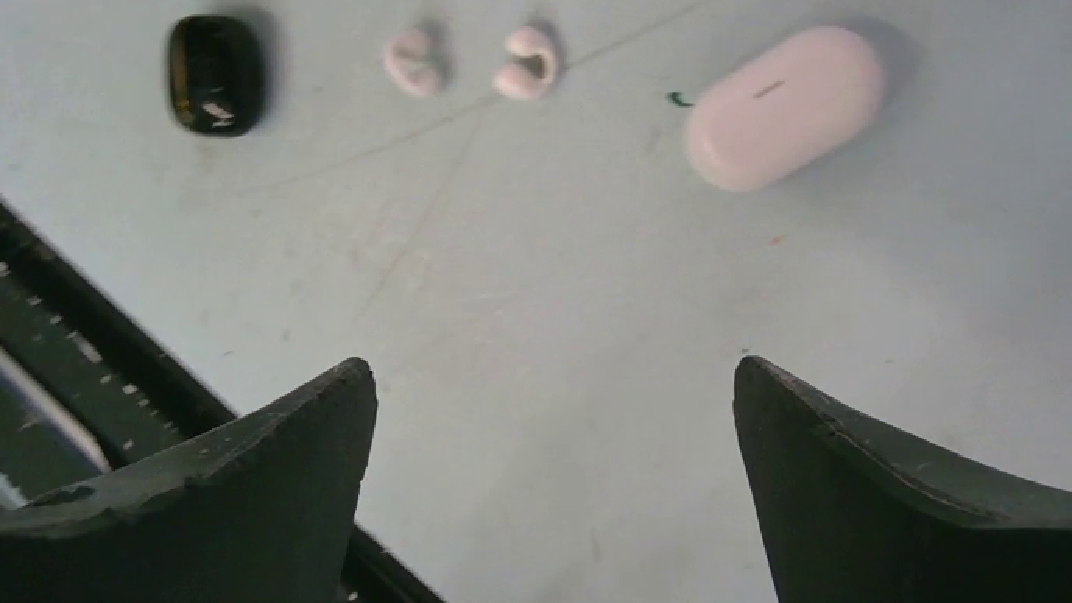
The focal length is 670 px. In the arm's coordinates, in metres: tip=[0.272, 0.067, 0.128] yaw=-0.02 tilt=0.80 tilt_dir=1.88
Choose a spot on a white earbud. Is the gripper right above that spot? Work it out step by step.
White earbud: at (527, 77)
Where the gripper would land: (653, 291)
Offset right in the picture ≈ -0.048 m
Offset up in the picture ≈ 0.083 m
Picture right, in the arm's axes = (cos(yaw), sin(yaw)) = (cos(-0.02), sin(-0.02)) = (1.000, -0.020)
Picture up, in the arm's axes = (-sin(yaw), cos(yaw)) = (0.020, 1.000)
Move = offset right · picture right + offset up · picture up = -0.048 · (1.000, -0.020) + 0.083 · (0.020, 1.000) = (-0.046, 0.084) m
New position = tip + move = (0.272, 0.067) + (-0.046, 0.084) = (0.226, 0.151) m
Distance to move = √((-0.046)² + 0.084²) = 0.096 m
Lined up (within 0.02 m)? 0.096 ≥ 0.02, so no
